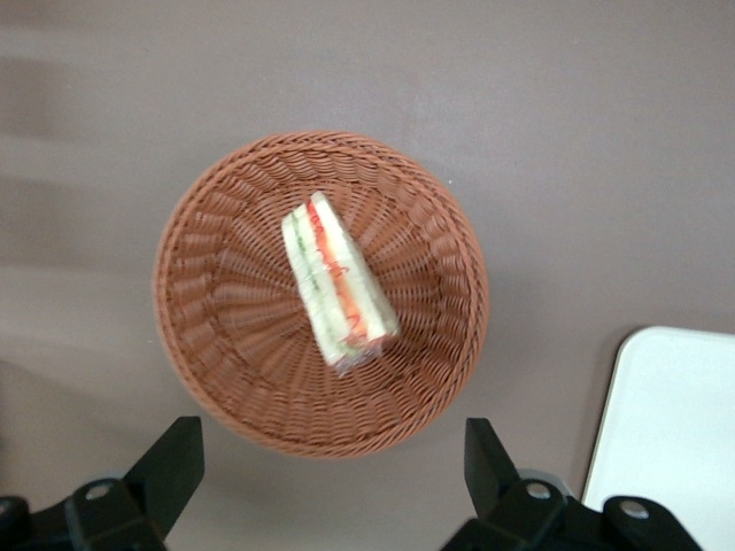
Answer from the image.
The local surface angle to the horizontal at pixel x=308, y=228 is 46°.
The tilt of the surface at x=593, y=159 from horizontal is 0°.
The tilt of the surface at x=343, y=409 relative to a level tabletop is 57°.
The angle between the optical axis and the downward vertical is 11°.
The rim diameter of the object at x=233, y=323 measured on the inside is 27 cm.
